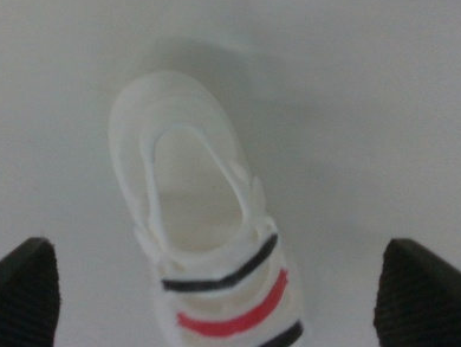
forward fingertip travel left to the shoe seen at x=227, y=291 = 5 centimeters.
